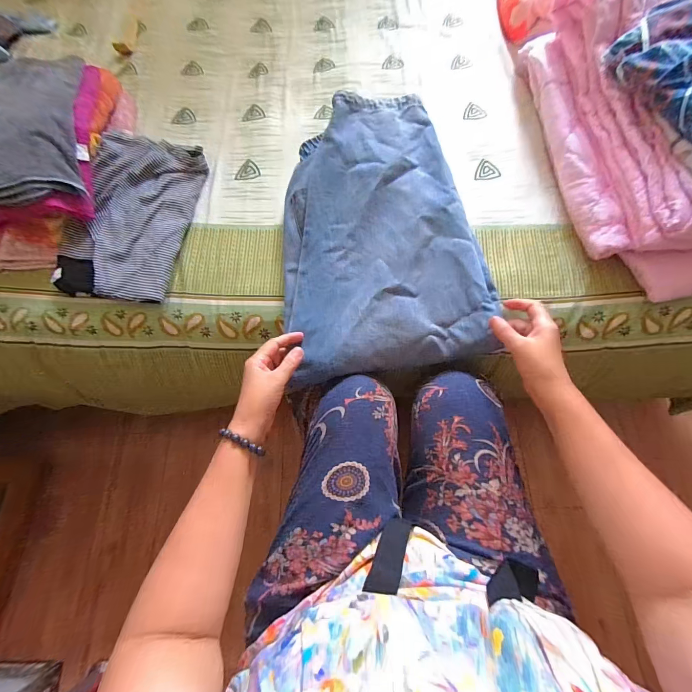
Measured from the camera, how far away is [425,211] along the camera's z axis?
500 millimetres

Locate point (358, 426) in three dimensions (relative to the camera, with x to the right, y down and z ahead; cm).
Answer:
(1.6, 10.9, 44.0)

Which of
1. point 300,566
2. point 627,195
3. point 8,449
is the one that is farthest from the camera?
point 8,449

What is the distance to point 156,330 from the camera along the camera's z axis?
0.538 metres

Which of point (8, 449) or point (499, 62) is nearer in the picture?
point (499, 62)

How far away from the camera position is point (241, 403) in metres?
0.402

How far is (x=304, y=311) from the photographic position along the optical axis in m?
0.483

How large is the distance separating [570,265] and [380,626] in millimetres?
564

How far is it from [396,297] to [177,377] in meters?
0.416

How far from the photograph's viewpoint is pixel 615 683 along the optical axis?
8.70 inches

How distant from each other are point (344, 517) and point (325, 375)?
18.6 cm

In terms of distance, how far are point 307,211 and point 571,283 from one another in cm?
44.1

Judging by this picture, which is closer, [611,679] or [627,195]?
[611,679]

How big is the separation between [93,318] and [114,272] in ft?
0.290

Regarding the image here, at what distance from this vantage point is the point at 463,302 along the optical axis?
489 millimetres

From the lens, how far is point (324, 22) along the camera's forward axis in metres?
0.738

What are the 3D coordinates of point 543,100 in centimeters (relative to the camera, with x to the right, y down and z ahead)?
(35.7, -44.5, 58.5)

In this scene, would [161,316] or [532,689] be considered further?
[161,316]

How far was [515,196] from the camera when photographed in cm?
56.6

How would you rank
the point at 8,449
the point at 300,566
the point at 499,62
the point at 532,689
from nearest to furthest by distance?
1. the point at 532,689
2. the point at 300,566
3. the point at 499,62
4. the point at 8,449

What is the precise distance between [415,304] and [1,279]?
0.677m

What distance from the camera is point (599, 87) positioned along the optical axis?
0.528 m

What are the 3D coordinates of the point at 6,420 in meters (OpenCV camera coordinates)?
(-0.797, 0.176, 0.759)
